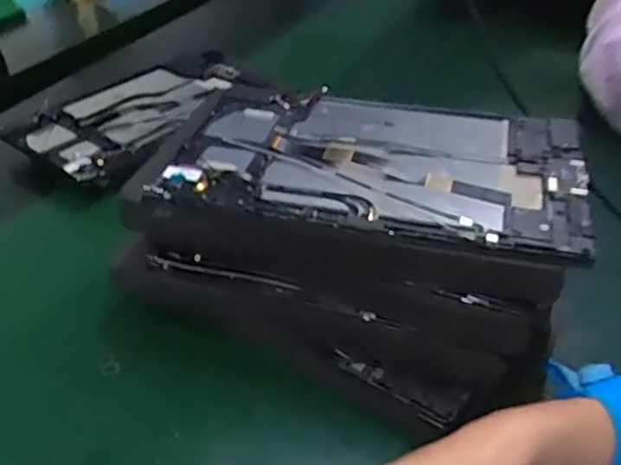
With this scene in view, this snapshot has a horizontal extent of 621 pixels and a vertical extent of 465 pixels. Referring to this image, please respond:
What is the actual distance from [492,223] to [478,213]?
1.1 cm

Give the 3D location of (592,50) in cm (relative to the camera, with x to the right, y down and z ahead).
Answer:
(26.4, -17.0, 61.8)

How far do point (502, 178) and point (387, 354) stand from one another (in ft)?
0.40

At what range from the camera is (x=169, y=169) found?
38.9cm

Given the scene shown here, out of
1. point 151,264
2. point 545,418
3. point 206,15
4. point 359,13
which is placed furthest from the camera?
point 359,13

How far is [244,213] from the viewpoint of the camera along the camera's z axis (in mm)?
360

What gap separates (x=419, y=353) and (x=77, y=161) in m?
0.36

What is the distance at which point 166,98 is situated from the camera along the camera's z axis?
683 mm

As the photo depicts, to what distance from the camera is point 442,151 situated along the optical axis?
0.41 m

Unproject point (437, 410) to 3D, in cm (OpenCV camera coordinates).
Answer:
(6.8, 9.6, 35.5)

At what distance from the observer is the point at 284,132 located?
0.42m

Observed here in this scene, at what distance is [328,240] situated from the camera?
35.4 centimetres

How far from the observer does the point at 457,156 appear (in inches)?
16.05

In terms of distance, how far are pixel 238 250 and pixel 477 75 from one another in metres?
0.83

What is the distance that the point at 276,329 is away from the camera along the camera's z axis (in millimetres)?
397

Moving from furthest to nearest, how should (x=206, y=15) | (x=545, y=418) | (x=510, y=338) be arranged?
(x=206, y=15), (x=510, y=338), (x=545, y=418)

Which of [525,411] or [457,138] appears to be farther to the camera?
[457,138]

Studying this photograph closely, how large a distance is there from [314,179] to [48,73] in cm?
59.4

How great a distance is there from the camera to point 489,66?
106.9 cm

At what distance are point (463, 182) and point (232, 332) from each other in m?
0.17

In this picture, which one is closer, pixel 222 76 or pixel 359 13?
pixel 222 76

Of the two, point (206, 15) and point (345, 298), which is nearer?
point (345, 298)

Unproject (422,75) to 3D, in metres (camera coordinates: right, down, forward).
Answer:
(0.197, -0.277, 1.166)
